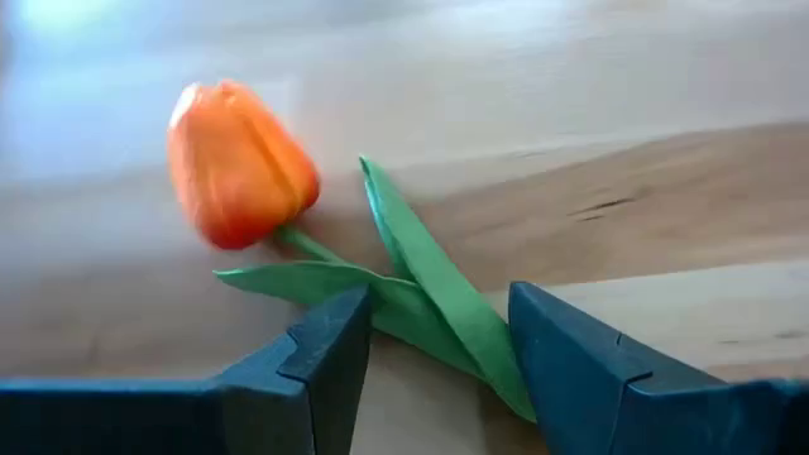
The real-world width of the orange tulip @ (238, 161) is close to 4 centimetres.
